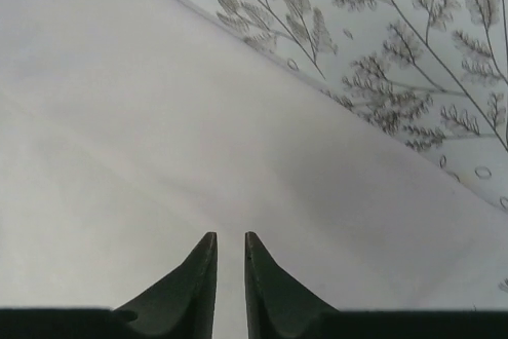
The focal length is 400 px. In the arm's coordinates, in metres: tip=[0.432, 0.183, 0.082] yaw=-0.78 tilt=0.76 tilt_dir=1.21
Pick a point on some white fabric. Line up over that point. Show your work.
White fabric: at (90, 127)
Where the gripper would land: (275, 205)
Gap right in the image ≈ -0.111 m
Gap up in the image ≈ 0.038 m
Image right, in the arm's axes = (cos(yaw), sin(yaw)) = (cos(-0.78), sin(-0.78)) = (0.711, -0.703)
Image up, in the arm's axes = (-sin(yaw), cos(yaw)) = (0.703, 0.711)
Move = gap right × image right + gap up × image up = -0.111 × (0.711, -0.703) + 0.038 × (0.703, 0.711) = (-0.052, 0.105) m
New position = tip + move = (0.432, 0.183) + (-0.052, 0.105) = (0.380, 0.288) m
Distance to move = √((-0.052)² + 0.105²) = 0.117 m
Lined up before the move (within 0.02 m)? 0.117 ≥ 0.02, so no
